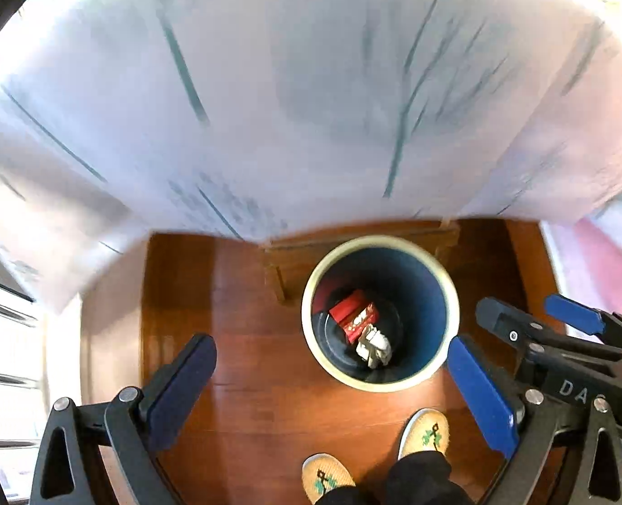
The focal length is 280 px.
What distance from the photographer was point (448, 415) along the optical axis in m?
0.523

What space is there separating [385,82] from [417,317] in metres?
0.488

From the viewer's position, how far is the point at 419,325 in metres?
0.489

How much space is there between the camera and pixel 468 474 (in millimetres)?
456

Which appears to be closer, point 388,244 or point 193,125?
point 193,125

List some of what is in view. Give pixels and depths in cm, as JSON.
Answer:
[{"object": "round bin", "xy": [449, 286], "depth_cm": 39.7}, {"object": "white tablecloth", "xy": [307, 87], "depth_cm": 9.2}, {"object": "crumpled white tissue", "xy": [375, 346], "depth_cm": 53.8}]

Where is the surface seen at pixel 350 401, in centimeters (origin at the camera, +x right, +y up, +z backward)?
(8.6, -33.8, -56.3)

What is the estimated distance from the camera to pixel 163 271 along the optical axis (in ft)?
2.298

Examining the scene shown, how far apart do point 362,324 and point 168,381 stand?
0.534m

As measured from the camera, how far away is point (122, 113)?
0.280 ft

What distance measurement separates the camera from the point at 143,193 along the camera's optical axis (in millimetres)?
143

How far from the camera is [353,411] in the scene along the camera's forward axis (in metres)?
0.554

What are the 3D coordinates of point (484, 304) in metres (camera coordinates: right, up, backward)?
(0.097, -0.029, -0.133)

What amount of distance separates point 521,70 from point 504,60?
12mm

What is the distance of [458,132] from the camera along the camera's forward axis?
11.5 cm

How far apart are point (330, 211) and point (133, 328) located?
0.581 metres

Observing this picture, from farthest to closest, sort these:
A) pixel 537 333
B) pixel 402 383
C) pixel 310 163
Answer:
pixel 402 383 > pixel 310 163 > pixel 537 333
